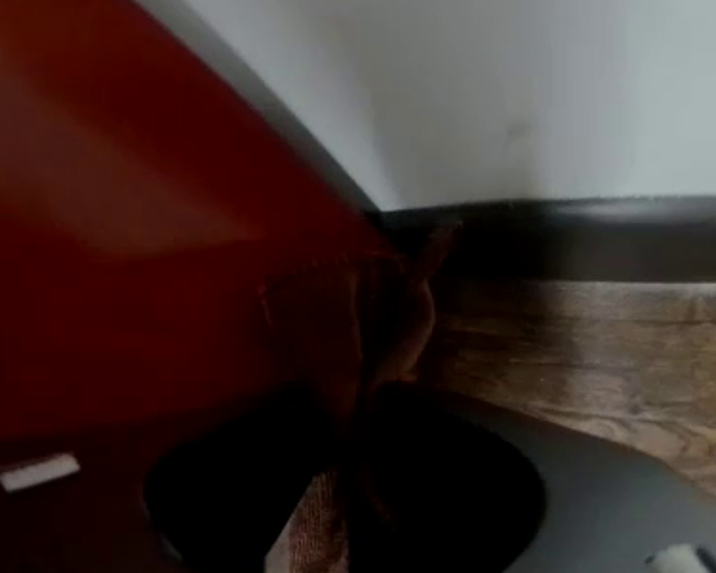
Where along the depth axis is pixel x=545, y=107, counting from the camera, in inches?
3.3

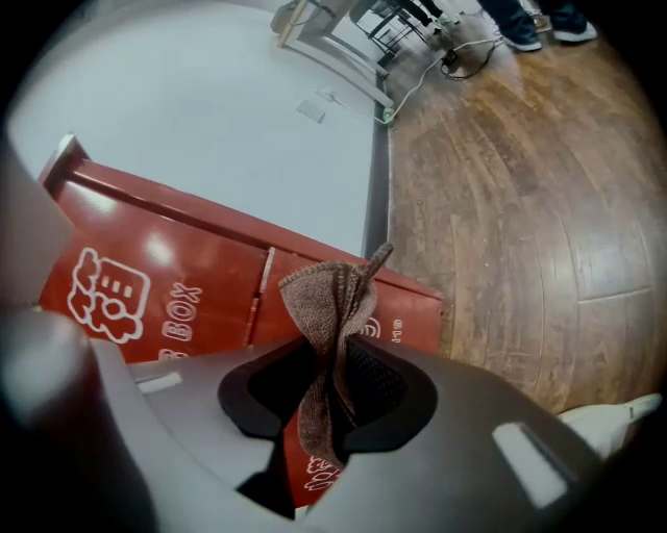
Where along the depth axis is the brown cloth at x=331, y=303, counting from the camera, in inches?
3.8

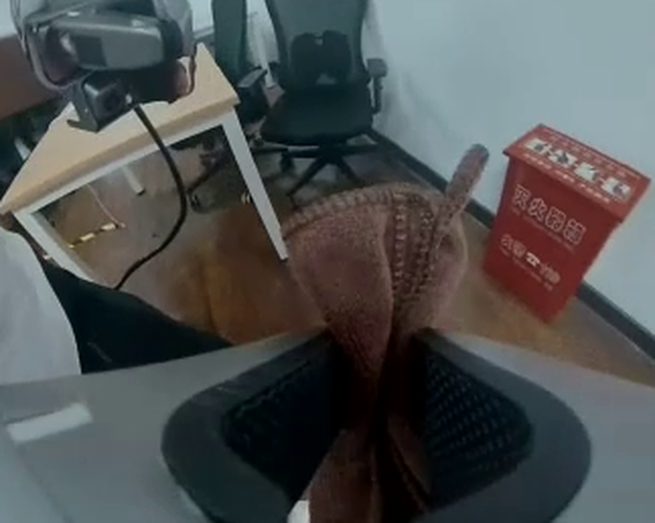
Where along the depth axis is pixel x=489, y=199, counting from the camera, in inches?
39.9

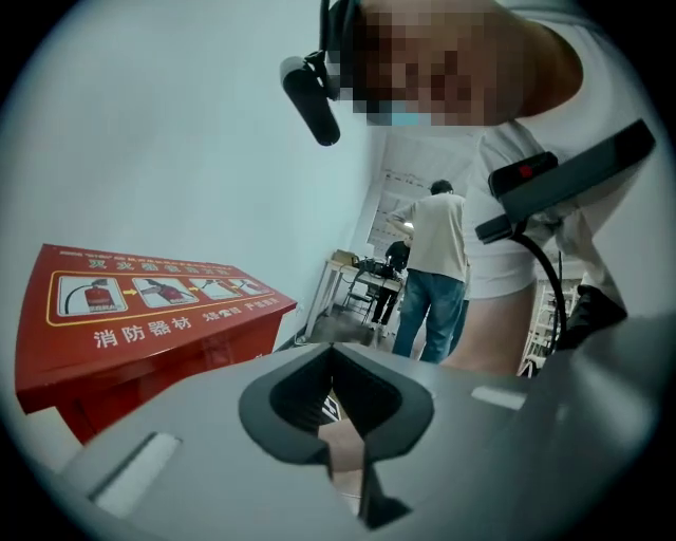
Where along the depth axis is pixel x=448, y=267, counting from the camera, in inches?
31.4

